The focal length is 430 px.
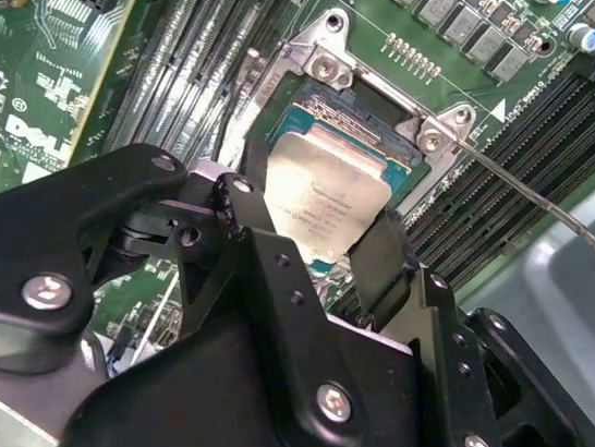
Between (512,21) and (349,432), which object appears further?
(512,21)

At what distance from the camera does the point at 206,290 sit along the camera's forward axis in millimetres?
99

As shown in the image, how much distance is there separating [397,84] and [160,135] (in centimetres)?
8.8

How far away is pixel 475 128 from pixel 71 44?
147mm

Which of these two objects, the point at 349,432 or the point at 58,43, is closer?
the point at 349,432

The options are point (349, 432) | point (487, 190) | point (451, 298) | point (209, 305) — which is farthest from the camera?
point (487, 190)

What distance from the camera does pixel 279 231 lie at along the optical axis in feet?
0.50

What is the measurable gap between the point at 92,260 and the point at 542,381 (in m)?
0.10

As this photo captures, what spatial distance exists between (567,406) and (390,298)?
0.158ft

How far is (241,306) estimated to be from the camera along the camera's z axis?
8.2cm

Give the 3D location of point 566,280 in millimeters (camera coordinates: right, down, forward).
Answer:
(102, 22, 165)

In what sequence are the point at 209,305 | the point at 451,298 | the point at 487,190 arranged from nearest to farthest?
the point at 209,305
the point at 451,298
the point at 487,190

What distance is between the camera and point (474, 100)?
0.15 meters

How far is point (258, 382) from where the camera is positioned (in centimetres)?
6.8

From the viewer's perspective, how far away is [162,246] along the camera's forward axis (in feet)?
0.33

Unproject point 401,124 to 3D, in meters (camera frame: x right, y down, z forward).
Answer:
(0.038, -0.036, 0.156)

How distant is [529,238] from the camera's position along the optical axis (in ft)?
0.59

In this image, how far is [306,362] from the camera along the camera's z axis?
66 mm

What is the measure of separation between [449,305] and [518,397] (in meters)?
0.03

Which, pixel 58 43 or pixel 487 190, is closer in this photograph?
pixel 58 43

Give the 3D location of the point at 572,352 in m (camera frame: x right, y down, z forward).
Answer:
(0.094, 0.044, 0.148)

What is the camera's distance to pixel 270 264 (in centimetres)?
8.3

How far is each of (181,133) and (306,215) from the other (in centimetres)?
5.8
